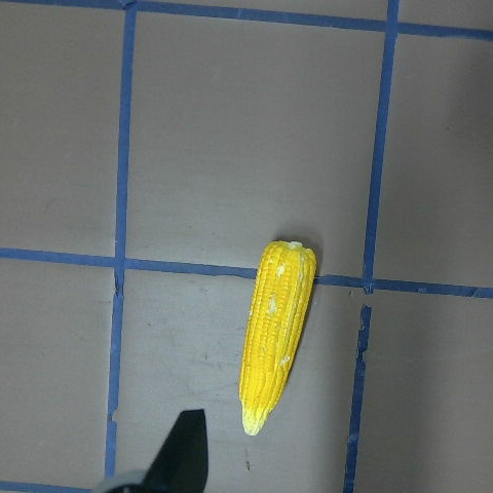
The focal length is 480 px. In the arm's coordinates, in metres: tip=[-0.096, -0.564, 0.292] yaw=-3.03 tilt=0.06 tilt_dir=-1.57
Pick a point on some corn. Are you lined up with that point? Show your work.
Corn: at (289, 264)
Spot straight below the gripper: (324, 291)
Offset right in the picture ≈ -0.031 m
Offset up in the picture ≈ 0.031 m
Picture right, in the arm's axes = (cos(yaw), sin(yaw)) = (cos(-3.03), sin(-3.03)) = (-0.994, -0.111)
Picture up, in the arm's axes = (-sin(yaw), cos(yaw)) = (0.111, -0.994)
Move = offset right × picture right + offset up × picture up = -0.031 × (-0.994, -0.111) + 0.031 × (0.111, -0.994) = (0.034, -0.027) m
Goal = tip + move = (-0.096, -0.564) + (0.034, -0.027) = (-0.062, -0.591) m
Length of the move = √(0.034² + (-0.027)²) = 0.043 m
Lined up (within 0.02 m)? 0.043 ≥ 0.02, so no
